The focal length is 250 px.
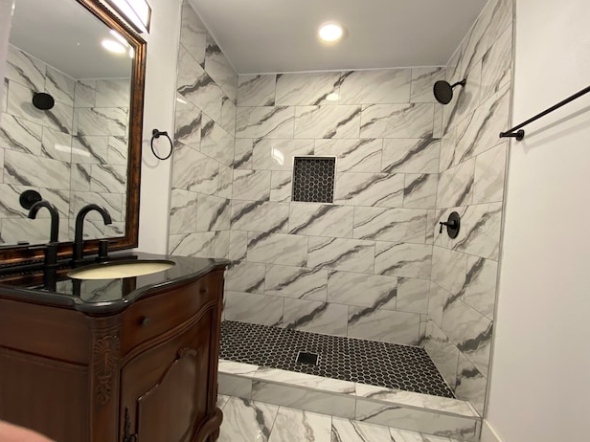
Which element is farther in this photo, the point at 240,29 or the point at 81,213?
the point at 240,29

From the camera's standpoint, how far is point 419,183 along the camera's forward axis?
2099 mm

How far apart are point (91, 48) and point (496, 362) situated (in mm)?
2333

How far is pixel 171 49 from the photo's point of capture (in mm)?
1460

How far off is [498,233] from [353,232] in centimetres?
107

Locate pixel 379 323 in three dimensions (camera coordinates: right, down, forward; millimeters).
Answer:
(740, 897, 2162)

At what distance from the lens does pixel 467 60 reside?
169cm

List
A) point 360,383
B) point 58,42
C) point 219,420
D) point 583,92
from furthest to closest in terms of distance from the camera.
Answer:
point 360,383, point 219,420, point 58,42, point 583,92

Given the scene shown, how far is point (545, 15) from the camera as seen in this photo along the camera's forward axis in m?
1.03

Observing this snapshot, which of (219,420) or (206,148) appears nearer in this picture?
(219,420)

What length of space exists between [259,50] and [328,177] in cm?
117

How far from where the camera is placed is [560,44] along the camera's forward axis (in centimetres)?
94

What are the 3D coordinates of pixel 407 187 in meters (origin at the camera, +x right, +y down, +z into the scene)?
(0.96, -0.28, 2.12)

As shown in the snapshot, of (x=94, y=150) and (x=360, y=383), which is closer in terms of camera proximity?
(x=94, y=150)

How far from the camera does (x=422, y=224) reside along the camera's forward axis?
2.11 m

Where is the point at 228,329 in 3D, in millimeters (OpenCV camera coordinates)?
(-586, 962, 2191)

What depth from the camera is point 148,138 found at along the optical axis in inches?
52.8

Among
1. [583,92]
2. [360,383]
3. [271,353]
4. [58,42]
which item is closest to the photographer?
[583,92]

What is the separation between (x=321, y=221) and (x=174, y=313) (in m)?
1.59

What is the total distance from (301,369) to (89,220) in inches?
59.2

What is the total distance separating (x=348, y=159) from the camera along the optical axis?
7.21 ft

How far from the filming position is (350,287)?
86.8 inches

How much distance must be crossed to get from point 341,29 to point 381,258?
176 cm
